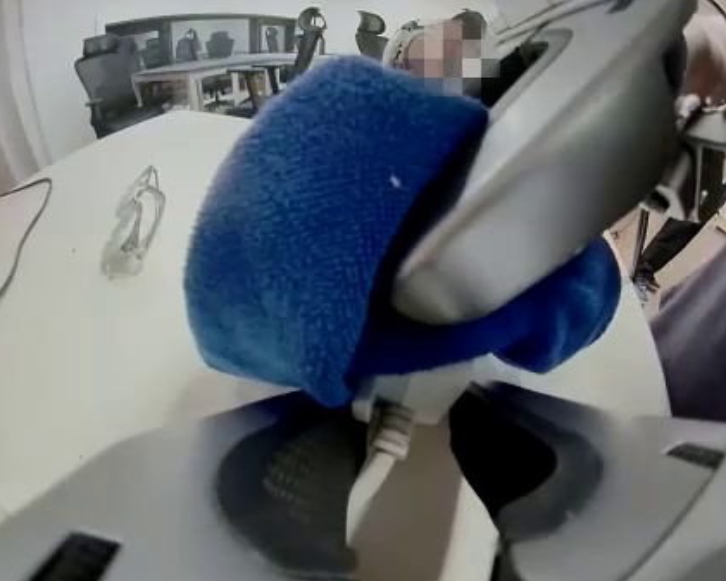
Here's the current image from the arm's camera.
A string stretched from the cloth at column 321, row 226 to the surface at column 240, row 237 would measure 0.02 metres.
In this image, the depth of the cloth at column 321, row 226 is roughly 0.05 metres.
How much farther the surface at column 594, row 381 is than the surface at column 475, row 309 from the camera: 0.06 metres.
